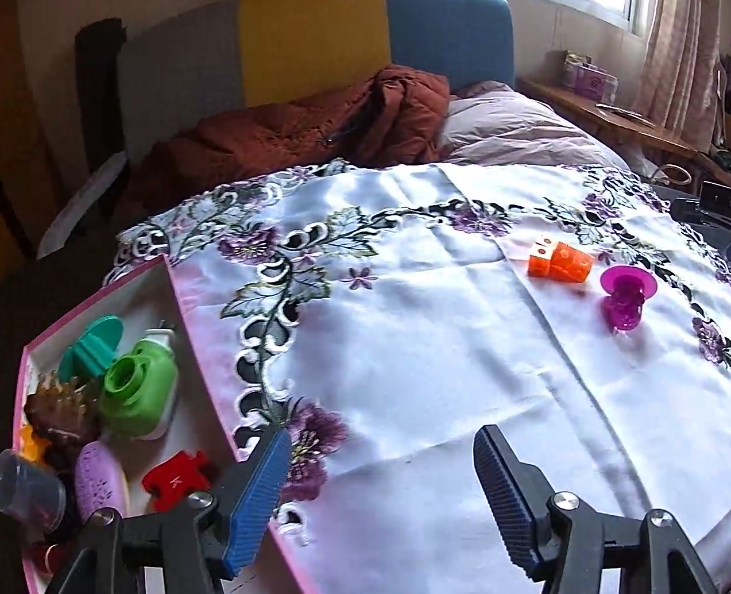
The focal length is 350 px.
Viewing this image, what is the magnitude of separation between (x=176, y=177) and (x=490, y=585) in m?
0.76

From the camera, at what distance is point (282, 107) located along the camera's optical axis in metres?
0.72

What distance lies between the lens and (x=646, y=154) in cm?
84.6

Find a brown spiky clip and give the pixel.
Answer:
(60, 408)

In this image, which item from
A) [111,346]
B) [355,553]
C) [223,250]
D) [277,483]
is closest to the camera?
[277,483]

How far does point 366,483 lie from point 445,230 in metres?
0.25

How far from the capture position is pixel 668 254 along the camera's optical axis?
12.66 inches

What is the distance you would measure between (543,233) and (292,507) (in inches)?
13.56

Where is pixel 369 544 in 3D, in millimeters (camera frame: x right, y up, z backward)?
(1, -124, -146)

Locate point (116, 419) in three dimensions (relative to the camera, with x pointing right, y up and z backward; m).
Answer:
(-0.152, -0.069, -0.165)

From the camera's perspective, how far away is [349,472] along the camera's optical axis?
175 mm

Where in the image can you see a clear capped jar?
(25, 489)

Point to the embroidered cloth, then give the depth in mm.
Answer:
(418, 382), 215 mm

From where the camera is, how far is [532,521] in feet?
0.20

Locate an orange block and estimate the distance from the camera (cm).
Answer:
(559, 262), 28.4 cm

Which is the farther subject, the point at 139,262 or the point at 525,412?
the point at 139,262

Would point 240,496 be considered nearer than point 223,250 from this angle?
Yes

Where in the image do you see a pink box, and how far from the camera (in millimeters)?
[194, 413], 199 millimeters

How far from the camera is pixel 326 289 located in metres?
0.27

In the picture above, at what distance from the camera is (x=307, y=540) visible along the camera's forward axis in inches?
5.95

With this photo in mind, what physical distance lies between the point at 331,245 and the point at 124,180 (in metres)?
0.86

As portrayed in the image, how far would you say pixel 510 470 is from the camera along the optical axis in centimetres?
7.9
